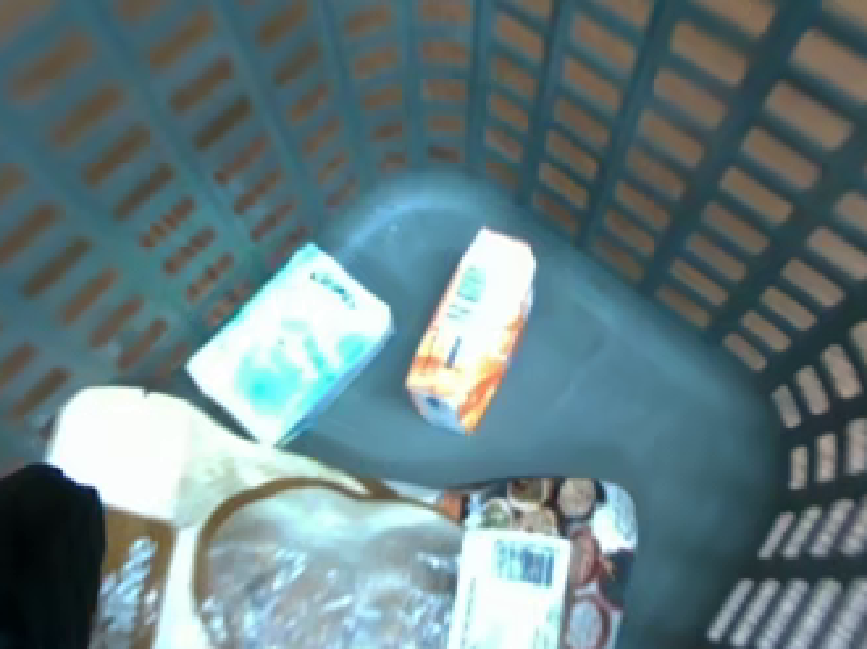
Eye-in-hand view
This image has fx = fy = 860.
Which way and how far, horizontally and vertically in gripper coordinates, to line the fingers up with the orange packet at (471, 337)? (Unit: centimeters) left 0.7, down 11.7
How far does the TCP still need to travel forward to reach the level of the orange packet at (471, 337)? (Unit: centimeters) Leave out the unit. 20.9
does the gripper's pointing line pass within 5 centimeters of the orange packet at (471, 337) no
